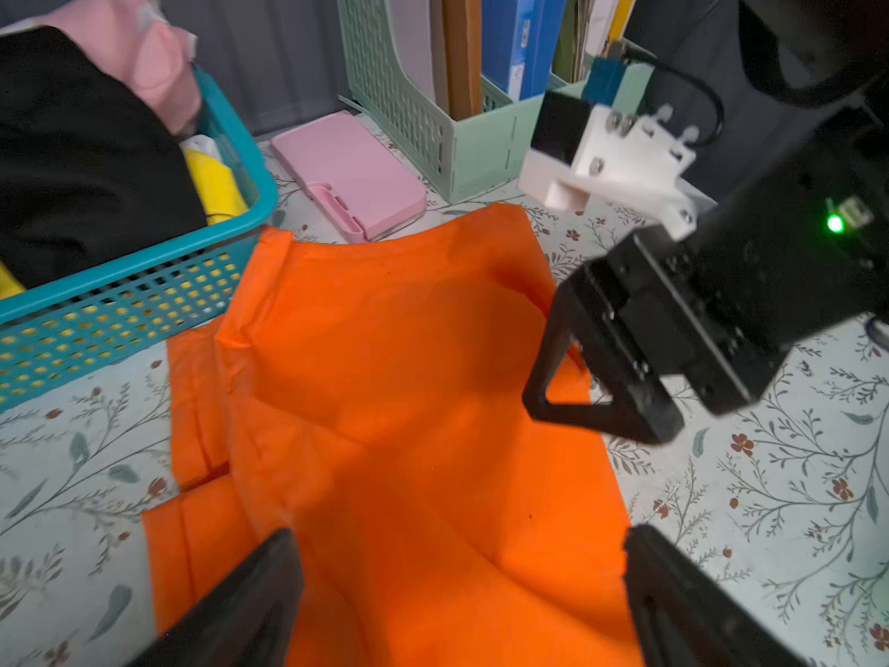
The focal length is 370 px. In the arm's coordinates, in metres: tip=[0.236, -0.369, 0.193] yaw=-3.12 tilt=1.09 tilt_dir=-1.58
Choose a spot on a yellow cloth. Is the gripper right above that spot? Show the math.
Yellow cloth: at (212, 177)
Where the gripper would land: (443, 583)
Offset right in the image ~ -0.176 m
Offset up in the image ~ 0.230 m
Image right, in the arm's axes = (cos(yaw), sin(yaw)) = (cos(-3.12), sin(-3.12)) = (-1.000, -0.022)
Image up, in the arm's axes = (-sin(yaw), cos(yaw)) = (0.022, -1.000)
Move = offset right * image right + offset up * image up = -0.176 * (-1.000, -0.022) + 0.230 * (0.022, -1.000) = (0.181, -0.226) m
Target = tip + move = (0.236, -0.369) + (0.181, -0.226) = (0.417, -0.595) m
Distance to move = sqrt(0.181**2 + (-0.226)**2) = 0.290 m
Lined up (within 0.02 m)? 0.290 >= 0.02, so no
